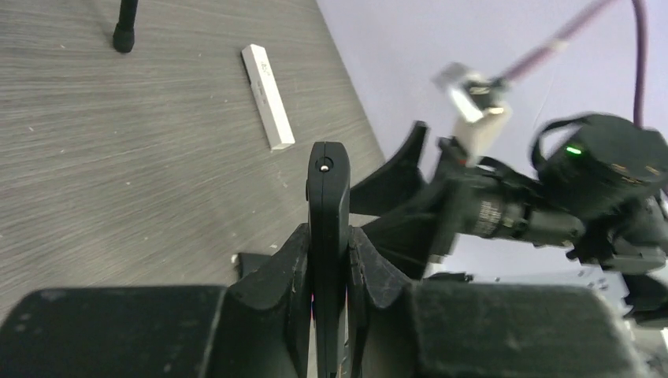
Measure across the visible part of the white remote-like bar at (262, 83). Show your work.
True span ≈ 15.4 cm
Edge pixels: (250, 45), (284, 148)
Span in pixels = √((284 − 250)² + (148 − 45)²) = 108 px
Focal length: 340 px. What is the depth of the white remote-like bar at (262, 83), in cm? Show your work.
Distance from the camera = focal length × true span / span in pixels = 340 × 15.4 / 108 = 48.5 cm
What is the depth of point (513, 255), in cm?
78.0
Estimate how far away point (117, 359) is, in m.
0.03
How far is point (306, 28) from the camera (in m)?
0.69
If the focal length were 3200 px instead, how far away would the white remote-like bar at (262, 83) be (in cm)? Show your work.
Distance from the camera = focal length × true span / span in pixels = 3200 × 15.4 / 108 = 456.3 cm
